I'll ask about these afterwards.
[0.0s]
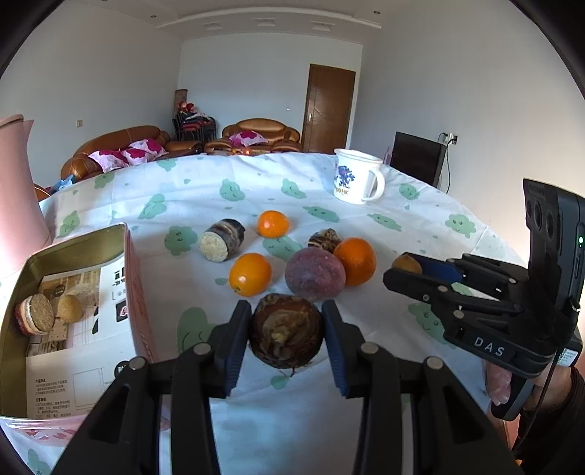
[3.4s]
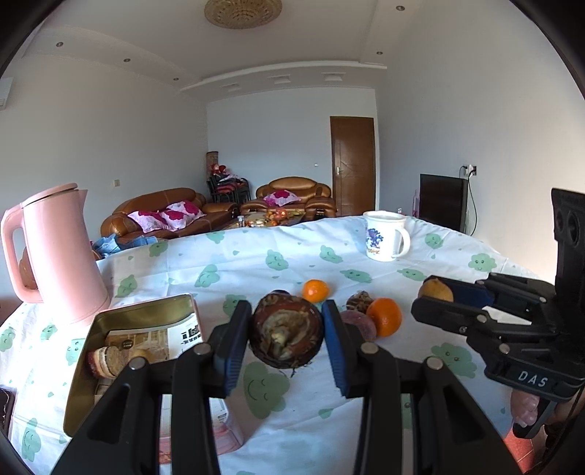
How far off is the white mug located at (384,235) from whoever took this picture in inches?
17.1
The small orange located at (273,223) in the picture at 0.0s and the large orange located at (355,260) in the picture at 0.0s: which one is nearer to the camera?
large orange
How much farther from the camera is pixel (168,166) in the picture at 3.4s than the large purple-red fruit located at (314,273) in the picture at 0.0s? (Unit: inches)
118.2
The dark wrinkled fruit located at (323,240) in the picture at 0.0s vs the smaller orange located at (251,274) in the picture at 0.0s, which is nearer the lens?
smaller orange
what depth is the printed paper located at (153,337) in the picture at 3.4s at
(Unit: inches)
9.6
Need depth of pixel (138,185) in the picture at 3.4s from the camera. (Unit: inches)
100.4
